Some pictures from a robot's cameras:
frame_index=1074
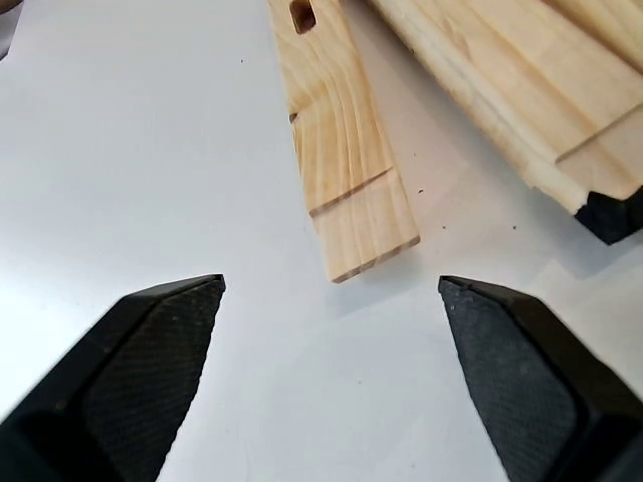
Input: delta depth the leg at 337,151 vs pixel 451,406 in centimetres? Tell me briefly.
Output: My estimate is 2.8 cm.
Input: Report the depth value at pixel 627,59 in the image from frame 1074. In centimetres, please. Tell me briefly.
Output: It's about 9.1 cm away.
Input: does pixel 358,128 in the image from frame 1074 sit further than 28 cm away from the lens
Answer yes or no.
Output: no
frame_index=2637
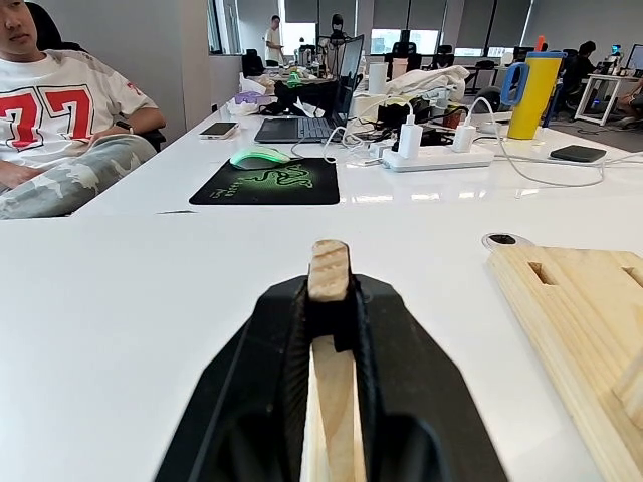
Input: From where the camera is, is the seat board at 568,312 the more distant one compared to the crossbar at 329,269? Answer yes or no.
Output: yes
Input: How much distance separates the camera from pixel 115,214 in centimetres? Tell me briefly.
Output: I'd estimate 44.5 cm.
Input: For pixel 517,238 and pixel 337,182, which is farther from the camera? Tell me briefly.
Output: It's pixel 337,182.
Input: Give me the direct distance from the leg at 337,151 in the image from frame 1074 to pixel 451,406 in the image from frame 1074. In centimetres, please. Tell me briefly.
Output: Around 9.7 cm.
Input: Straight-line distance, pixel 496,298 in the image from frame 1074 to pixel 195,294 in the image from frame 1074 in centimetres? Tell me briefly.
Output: Close to 7.4 cm.
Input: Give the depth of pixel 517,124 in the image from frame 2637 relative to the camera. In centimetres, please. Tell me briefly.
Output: Estimated at 84.2 cm.
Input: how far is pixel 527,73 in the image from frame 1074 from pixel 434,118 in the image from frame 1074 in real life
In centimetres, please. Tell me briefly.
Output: My estimate is 3.5 cm.
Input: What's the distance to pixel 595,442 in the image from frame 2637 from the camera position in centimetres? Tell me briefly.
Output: About 16.4 cm from the camera.
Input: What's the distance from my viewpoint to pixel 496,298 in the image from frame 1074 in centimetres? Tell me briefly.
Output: I'd estimate 6.9 cm.
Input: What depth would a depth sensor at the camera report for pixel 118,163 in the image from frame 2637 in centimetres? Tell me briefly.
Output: The camera is 75.8 cm from pixel 118,163 in the image from frame 2637.
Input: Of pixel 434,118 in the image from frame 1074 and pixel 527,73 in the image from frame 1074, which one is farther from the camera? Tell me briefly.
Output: Probably pixel 434,118 in the image from frame 1074.
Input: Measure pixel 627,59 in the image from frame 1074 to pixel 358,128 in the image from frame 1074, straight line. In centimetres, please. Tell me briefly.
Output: Best guess: 8.6 cm.
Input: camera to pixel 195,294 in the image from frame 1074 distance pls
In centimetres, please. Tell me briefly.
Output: Pixel 195,294 in the image from frame 1074 sits about 8.1 cm away.
